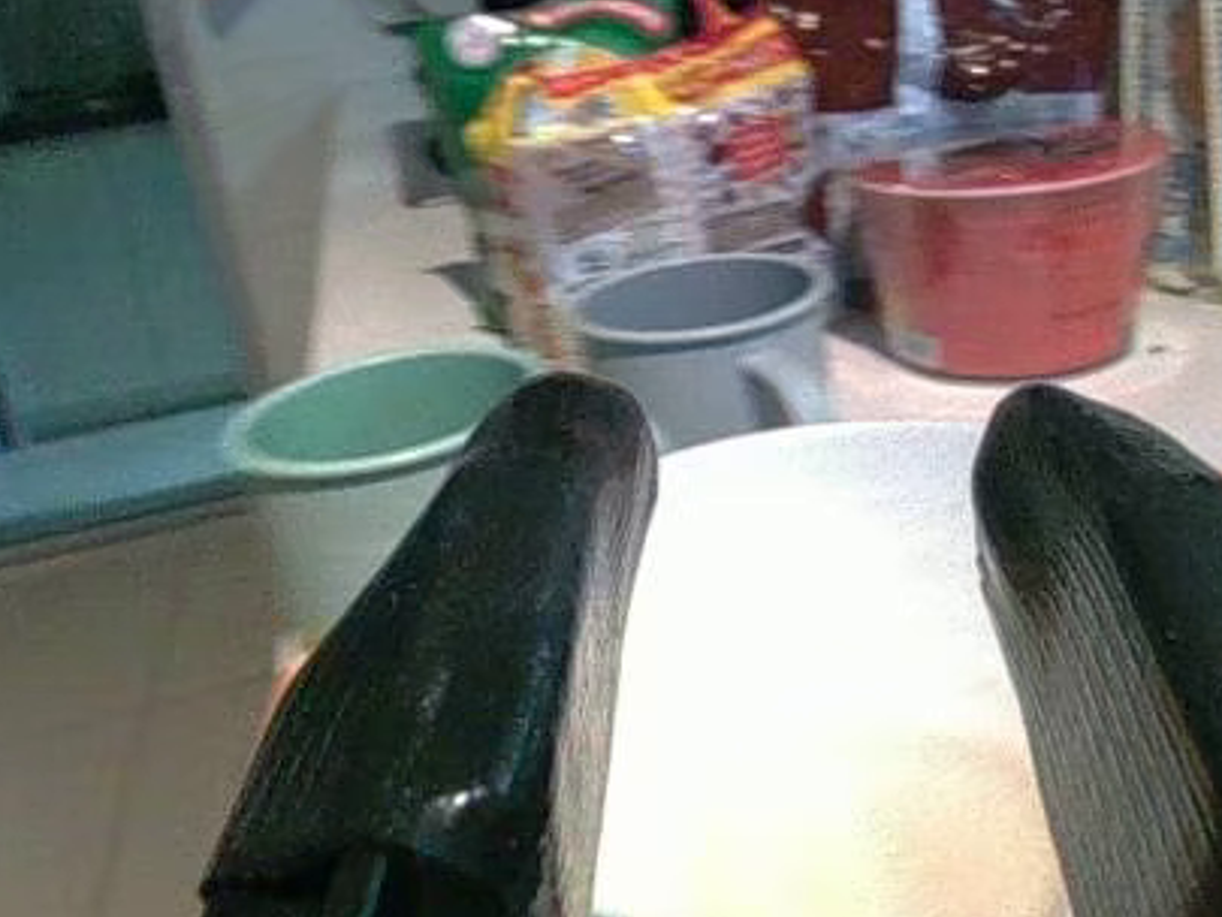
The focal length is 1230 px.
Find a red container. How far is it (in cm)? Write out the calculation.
Position in the image: (1003, 248)
Edge pixels: (876, 282), (1147, 238)
Size in the image = sqrt((1147 - 876)^2 + (282 - 238)^2) = 275 px
Physical size ≈ 10.7 cm
Distance = focal length * physical size / size in the image = 1230 * 10.7 / 275 = 47.9 cm
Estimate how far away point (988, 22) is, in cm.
54.3
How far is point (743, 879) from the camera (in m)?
0.235
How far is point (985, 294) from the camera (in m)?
0.472
